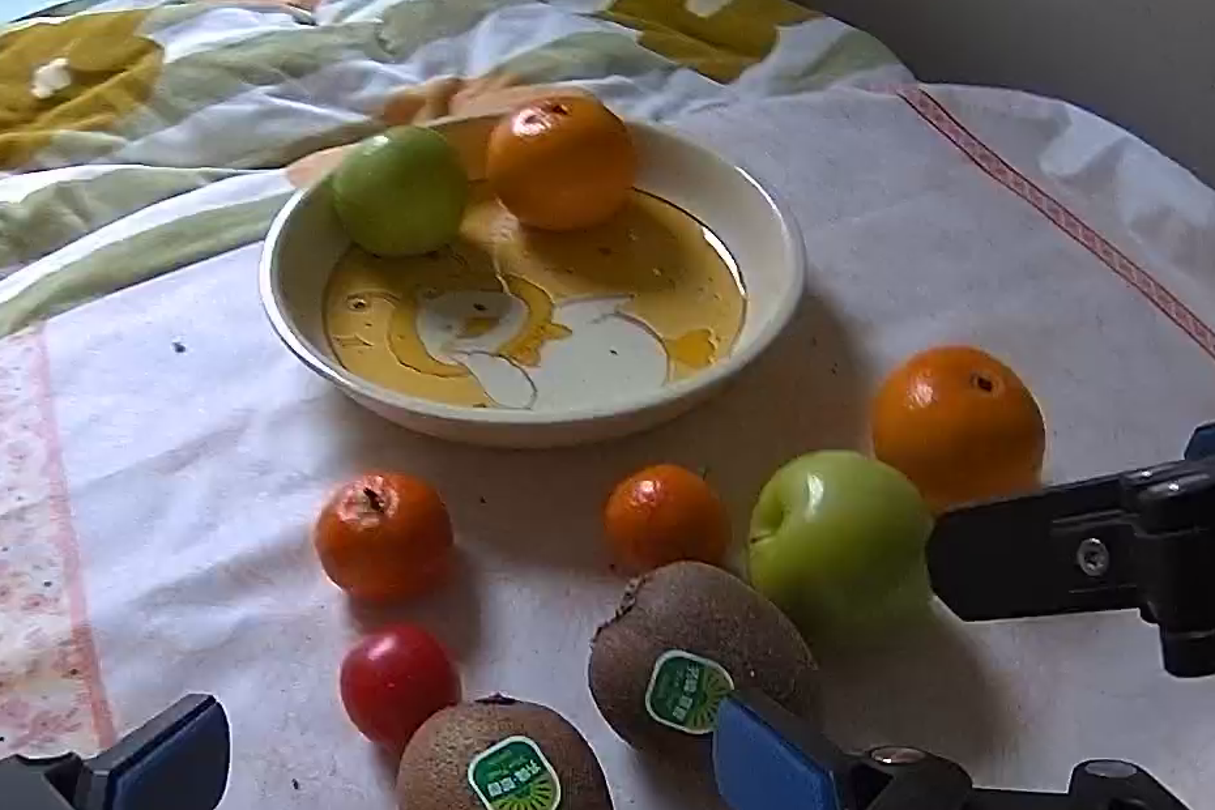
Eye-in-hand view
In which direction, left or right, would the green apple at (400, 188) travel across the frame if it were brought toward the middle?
right

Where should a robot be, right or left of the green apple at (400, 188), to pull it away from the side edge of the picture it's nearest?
right

